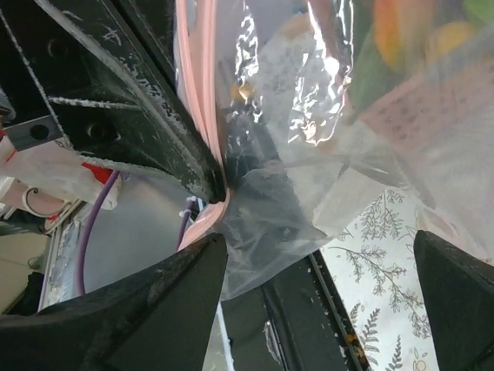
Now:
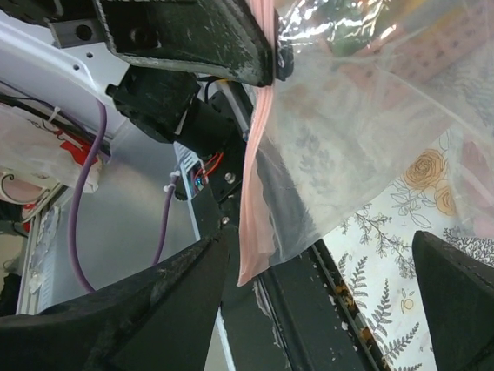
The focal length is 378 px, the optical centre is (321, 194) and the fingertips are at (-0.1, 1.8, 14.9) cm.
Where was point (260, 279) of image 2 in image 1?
[271, 320]
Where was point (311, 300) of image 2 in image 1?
[321, 349]
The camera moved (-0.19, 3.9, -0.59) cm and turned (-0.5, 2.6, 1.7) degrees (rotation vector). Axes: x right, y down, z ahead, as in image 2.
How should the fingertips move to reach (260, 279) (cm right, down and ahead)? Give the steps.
Same point in image 1: (271, 320)
Lens distortion: small
Corrected for the turn = (271, 320) rotated by (0.5, -2.6, -1.7) degrees = (257, 319)
Parallax in y = 319 - 279 = 40 px
Pixels from centre = 319 - 194 = 125 px
Depth = (focal length × move down - pixels from centre × move ahead) / parallax = (378 × 3.9 - 125 × (-0.59)) / 40 = (1474.2 - (-73.75)) / 40 = 1547.95 / 40 = 38.7 cm
Right of the camera ≈ -6.3 cm
Down from the camera ≈ 8.8 cm
From the fingertips = (right, down, depth) - fingertips = (-6.3, 8.8, 38.7) - (-0.1, 1.8, 14.9) = (-6.2, 7.0, 23.8) cm
Would closing now pinch that exact spot? no
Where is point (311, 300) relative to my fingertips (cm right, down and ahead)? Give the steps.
Same point in image 1: (321, 349)
Lens distortion: small
Corrected for the turn = (321, 349) rotated by (0.5, -2.6, -1.7) degrees = (308, 345)
Parallax in y = 345 - 300 = 45 px
Pixels from centre = 345 - 194 = 151 px
Depth = (focal length × move down - pixels from centre × move ahead) / parallax = (378 × 3.9 - 151 × (-0.59)) / 45 = (1474.2 - (-89.09)) / 45 = 1563.29 / 45 = 34.7 cm
Right of the camera = (x - centre x) × depth / focal length = (311 - 321) × 34.7 / 378 = -0.9 cm
Down from the camera = (y - centre y) × depth / focal length = (300 - 194) × 34.7 / 378 = 9.7 cm
From the fingertips = (right, down, depth) - fingertips = (-0.9, 9.7, 34.7) - (-0.1, 1.8, 14.9) = (-0.8, 7.9, 19.8) cm
Would closing now pinch that exact spot? no
